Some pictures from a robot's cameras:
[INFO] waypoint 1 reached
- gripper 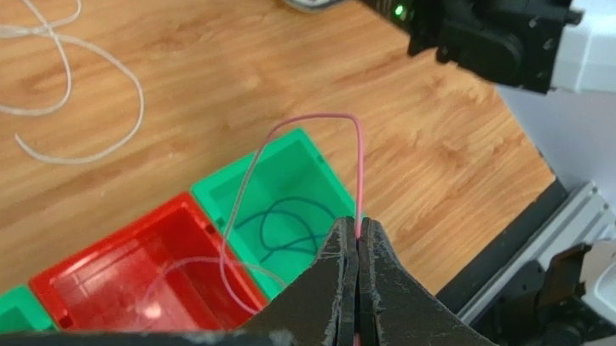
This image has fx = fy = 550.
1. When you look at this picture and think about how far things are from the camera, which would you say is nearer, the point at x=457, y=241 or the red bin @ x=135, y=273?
The red bin @ x=135, y=273
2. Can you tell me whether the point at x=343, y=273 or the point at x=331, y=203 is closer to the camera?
The point at x=343, y=273
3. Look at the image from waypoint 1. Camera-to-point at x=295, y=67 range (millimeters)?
620 mm
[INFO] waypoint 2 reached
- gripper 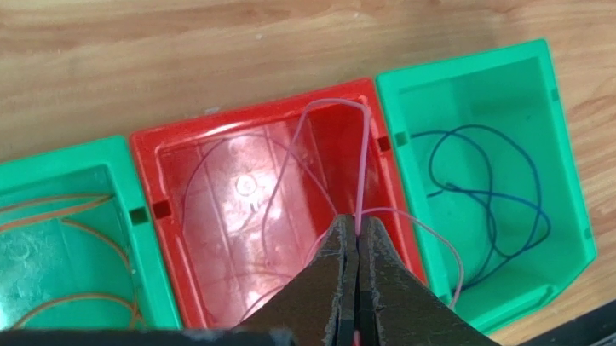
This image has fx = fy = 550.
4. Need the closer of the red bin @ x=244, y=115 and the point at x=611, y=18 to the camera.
The red bin @ x=244, y=115
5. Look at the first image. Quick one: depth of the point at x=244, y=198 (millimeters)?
526 mm
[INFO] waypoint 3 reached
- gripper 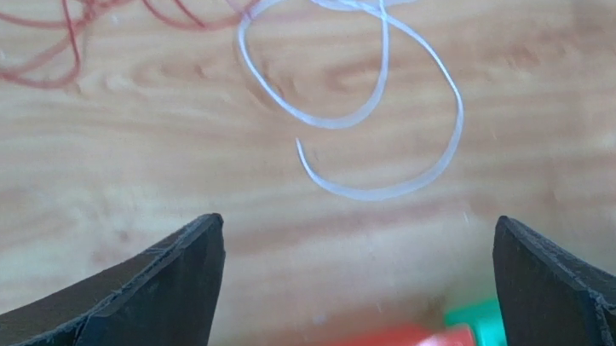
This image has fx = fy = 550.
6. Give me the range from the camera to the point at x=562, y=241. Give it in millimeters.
368 mm
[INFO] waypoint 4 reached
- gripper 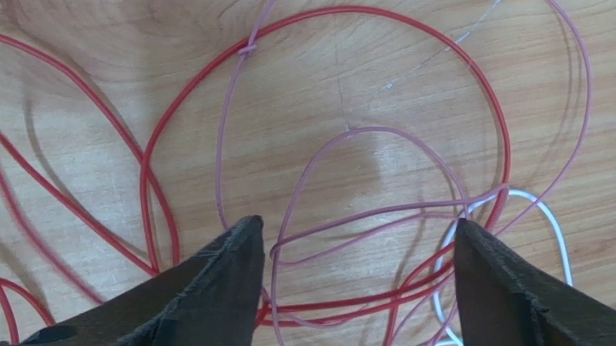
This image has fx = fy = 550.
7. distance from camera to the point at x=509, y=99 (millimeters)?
186 mm
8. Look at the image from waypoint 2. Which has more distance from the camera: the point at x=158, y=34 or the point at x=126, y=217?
The point at x=158, y=34
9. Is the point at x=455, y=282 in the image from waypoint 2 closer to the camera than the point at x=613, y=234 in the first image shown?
Yes
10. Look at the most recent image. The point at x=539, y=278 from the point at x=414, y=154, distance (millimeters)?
90 mm
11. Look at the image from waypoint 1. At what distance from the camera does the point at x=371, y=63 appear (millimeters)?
678 mm
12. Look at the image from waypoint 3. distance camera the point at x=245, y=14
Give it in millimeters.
355 mm
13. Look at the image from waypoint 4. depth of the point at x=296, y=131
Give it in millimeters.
176 mm
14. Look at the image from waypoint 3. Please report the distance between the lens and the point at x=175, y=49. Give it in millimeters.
348 mm
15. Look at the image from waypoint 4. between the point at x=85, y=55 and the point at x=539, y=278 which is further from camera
The point at x=85, y=55
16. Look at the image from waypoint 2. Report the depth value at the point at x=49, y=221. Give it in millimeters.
301 mm
